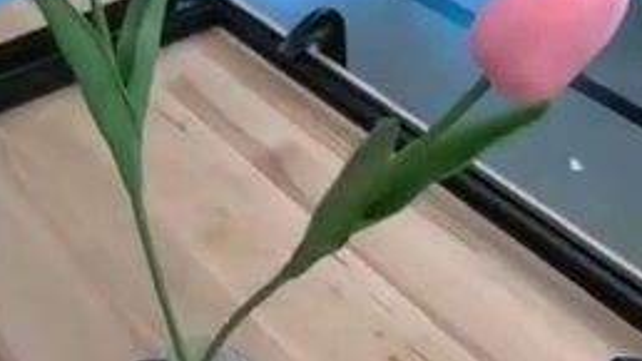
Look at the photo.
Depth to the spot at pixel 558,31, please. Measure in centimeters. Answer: 23.1 centimeters.
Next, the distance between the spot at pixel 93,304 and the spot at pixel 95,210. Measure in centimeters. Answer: 9.4 centimeters.
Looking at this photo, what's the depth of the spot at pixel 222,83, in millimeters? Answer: 734 millimeters.
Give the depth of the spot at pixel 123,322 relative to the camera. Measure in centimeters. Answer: 52.4 centimeters.
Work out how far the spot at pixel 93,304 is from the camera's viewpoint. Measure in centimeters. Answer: 53.8 centimeters.
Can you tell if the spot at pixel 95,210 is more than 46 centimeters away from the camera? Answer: Yes.
